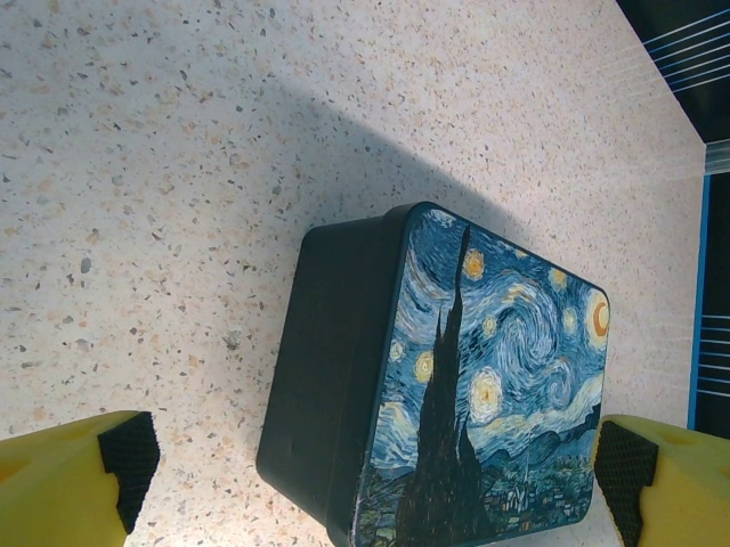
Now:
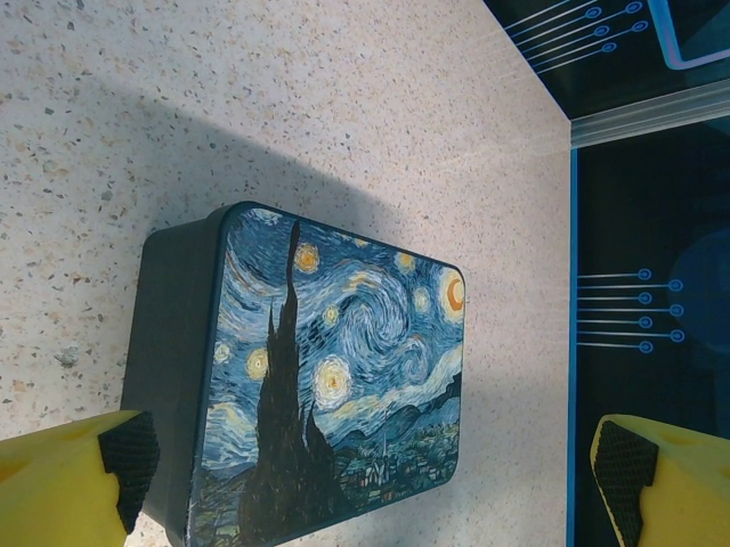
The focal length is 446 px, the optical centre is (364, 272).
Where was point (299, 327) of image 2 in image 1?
[462, 334]
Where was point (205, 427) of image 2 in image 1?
[376, 424]
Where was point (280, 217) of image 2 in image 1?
[454, 220]
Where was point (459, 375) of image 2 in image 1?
[598, 406]
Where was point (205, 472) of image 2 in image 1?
[373, 469]
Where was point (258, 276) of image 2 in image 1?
[432, 277]
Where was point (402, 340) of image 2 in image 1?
[549, 360]
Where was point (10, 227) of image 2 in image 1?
[200, 212]
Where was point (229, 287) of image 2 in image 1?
[407, 286]
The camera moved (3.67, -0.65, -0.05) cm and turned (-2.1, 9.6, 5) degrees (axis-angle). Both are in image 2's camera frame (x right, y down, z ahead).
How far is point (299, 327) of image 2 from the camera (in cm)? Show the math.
Match in image 1: (462, 334)
Lens distortion: small
Without the rotation = (462, 334) rotated by (2.1, -9.6, -5) degrees = (390, 311)
Parallax in x = 390 - 299 = 91 px
Pixels from centre = 390 - 364 = 26 px
Depth = (focal length * move right - pixels from centre * move ahead) / parallax = (446 * 3.67 - 26 * (-0.05)) / 91 = (1636.82 - (-1.3)) / 91 = 1638.12 / 91 = 18.0 cm
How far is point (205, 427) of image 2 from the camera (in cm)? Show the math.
Match in image 1: (376, 424)
Lens distortion: small
Without the rotation = (376, 424) rotated by (2.1, -9.6, -5) degrees = (314, 409)
Parallax in x = 314 - 205 = 109 px
Pixels from centre = 314 - 364 = -50 px
Depth = (focal length * move right - pixels from centre * move ahead) / parallax = (446 * 3.67 - (-50) * (-0.05)) / 109 = (1636.82 - 2.5) / 109 = 1634.32 / 109 = 15.0 cm
